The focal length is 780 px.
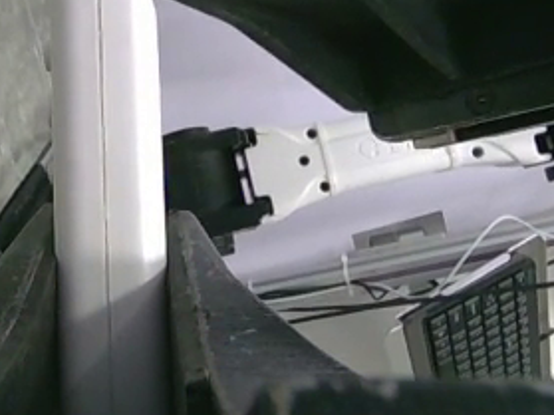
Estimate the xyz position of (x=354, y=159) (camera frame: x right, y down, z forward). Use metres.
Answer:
(0.049, -0.032, 0.522)

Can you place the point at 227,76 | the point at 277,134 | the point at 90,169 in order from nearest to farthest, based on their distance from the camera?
the point at 90,169 → the point at 277,134 → the point at 227,76

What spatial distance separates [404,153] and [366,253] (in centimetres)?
38.6

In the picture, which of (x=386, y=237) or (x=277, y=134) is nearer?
(x=277, y=134)

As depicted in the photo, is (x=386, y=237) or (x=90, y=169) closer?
(x=90, y=169)

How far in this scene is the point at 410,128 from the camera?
7.15 inches

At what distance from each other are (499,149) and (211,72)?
0.373 metres

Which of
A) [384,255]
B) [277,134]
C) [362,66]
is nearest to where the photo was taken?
[362,66]

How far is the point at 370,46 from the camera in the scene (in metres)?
0.172

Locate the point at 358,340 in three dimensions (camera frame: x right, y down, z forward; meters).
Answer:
(0.089, 0.148, 0.919)

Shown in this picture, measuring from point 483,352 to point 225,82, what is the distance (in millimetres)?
394

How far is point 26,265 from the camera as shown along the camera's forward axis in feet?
0.351

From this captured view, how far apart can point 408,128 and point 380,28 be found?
0.025 meters

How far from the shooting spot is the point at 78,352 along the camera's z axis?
8.0cm

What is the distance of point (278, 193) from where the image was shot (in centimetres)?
51.6

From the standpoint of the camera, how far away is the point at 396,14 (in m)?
0.149

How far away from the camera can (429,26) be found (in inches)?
6.21

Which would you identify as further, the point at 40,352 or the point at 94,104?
the point at 94,104

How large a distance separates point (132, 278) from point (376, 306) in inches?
27.14

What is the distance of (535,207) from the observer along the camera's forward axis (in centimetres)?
91.5

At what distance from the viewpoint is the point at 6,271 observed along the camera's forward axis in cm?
10.3

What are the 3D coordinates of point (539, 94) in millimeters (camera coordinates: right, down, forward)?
(53, -24, 167)

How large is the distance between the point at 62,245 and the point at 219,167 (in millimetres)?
397
